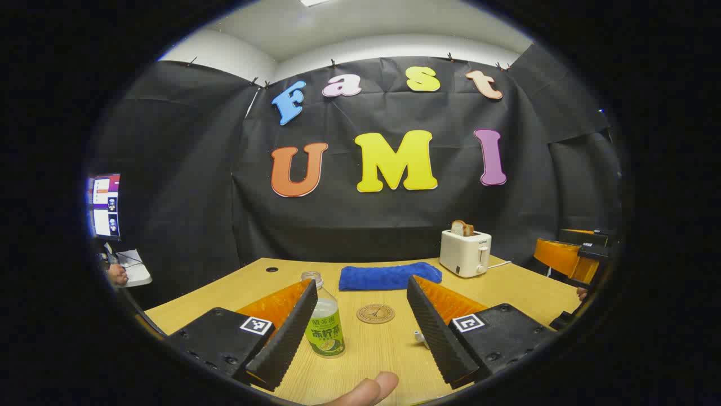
Estimate the depth separation of the surface at (405, 232) relative to the green label at (325, 315). Use mm. Roughly is fine. Leave out the unit.
=> 503
Please identify which of the surface at (281, 163) and the surface at (439, 215) is nearest the camera.
=> surface at (439, 215)
Calculate the distance from the surface at (496, 270) to the green label at (325, 315). Use mm. Roughly is fine. Leave out the unit.
=> 597
The surface at (360, 150) is how far from the camera? Use mm. Roughly is fine. Leave out the unit.
=> 714
300 millimetres — is the surface at (496, 270) closer than that to the camera?
=> No.
How much is the distance from the surface at (405, 232) to the surface at (360, 150)? Use mm. Roughly is fine. Leave out the unit.
=> 418
